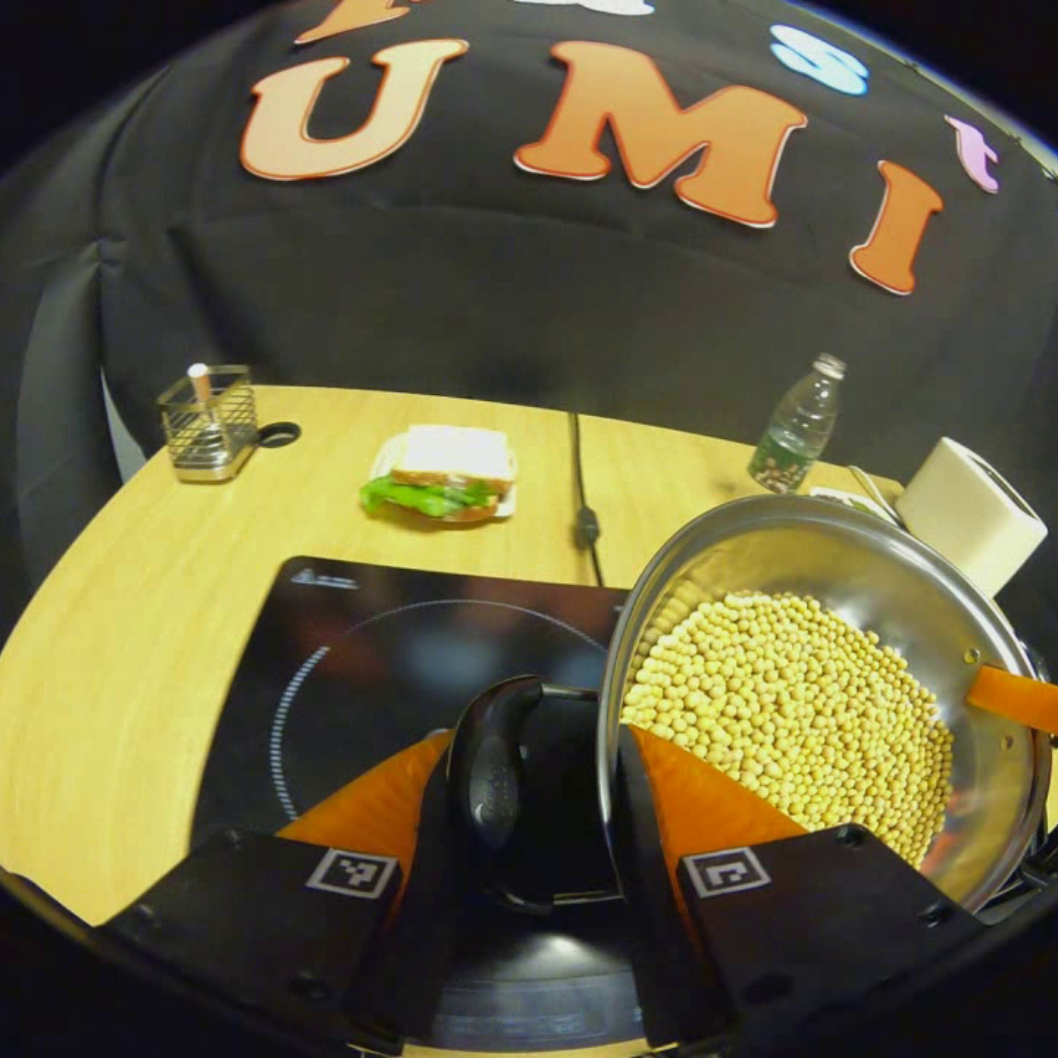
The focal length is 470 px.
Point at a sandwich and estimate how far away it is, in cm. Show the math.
Position in the image: (450, 475)
Edge pixels: (387, 466), (512, 480)
Apparent span = √((512 - 387)² + (480 - 466)²) = 126 px
Real span ≈ 10.9 cm
Distance from the camera = focal length × real span / apparent span = 470 × 10.9 / 126 = 40.7 cm
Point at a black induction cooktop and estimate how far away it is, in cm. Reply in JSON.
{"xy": [384, 641], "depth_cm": 25.0}
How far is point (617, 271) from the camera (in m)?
0.53
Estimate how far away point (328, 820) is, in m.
0.08
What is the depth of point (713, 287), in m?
0.54
